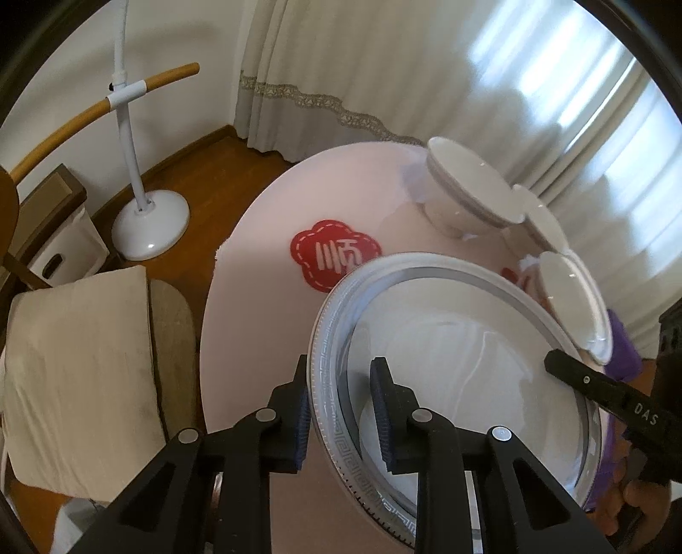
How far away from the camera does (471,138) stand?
809 millimetres

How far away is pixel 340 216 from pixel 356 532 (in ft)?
0.739

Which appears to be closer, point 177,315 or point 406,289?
point 406,289

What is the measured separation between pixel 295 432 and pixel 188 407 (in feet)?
1.239

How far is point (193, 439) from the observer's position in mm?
61

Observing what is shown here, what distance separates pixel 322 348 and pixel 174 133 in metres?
1.485

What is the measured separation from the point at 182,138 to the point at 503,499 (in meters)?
1.605

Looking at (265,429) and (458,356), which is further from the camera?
(458,356)

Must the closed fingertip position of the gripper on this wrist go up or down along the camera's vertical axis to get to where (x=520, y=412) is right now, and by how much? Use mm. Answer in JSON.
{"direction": "down", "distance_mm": 32}

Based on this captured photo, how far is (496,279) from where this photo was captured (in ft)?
0.532

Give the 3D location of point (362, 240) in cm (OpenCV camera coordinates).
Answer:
(1.6, -4.8, 20.5)

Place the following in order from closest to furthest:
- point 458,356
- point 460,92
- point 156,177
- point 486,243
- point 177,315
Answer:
point 458,356 → point 486,243 → point 177,315 → point 460,92 → point 156,177

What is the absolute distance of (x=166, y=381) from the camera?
0.349 meters

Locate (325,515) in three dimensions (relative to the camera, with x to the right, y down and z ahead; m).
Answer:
(-0.009, 0.118, 0.113)

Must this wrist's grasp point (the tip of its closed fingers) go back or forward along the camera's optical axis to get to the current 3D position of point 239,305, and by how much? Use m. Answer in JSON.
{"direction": "forward", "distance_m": 0.025}

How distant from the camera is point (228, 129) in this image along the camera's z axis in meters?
1.266

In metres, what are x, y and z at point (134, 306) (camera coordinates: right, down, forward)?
(-0.364, 0.007, 0.362)

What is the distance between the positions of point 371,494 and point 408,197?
0.260 meters

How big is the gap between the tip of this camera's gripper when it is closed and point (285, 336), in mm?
44

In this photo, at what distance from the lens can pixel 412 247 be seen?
0.222m

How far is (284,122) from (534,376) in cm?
140.4

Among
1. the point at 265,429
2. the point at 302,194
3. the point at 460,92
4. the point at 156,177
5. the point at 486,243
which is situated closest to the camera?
the point at 265,429

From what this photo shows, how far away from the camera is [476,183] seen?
0.222m

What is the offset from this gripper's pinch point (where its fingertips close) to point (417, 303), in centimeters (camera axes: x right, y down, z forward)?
(4.2, -3.4, 1.4)

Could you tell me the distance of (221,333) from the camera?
5.75 inches

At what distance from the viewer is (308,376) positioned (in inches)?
3.62

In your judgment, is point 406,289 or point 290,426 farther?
point 406,289
